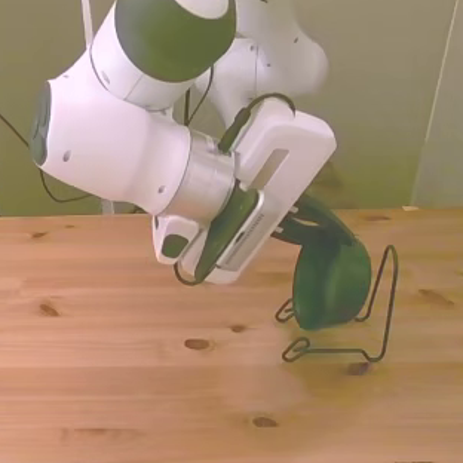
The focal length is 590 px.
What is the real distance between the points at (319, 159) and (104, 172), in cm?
19.6
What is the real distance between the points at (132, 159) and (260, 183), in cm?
13.0
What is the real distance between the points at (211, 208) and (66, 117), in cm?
15.0
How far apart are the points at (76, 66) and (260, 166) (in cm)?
18.8
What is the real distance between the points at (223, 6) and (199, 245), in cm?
22.5
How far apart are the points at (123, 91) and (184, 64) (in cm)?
7.4
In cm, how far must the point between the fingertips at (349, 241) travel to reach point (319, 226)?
5.3
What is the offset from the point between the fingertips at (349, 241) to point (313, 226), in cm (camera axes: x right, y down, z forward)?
-4.6, -1.4, -3.3
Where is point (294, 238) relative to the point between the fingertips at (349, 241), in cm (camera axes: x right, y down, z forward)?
-6.4, -0.2, -2.4
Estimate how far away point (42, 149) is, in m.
0.486
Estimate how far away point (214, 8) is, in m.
0.452
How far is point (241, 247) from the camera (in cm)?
59.8
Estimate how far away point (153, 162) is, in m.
0.500
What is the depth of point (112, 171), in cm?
49.1
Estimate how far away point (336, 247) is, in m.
0.619
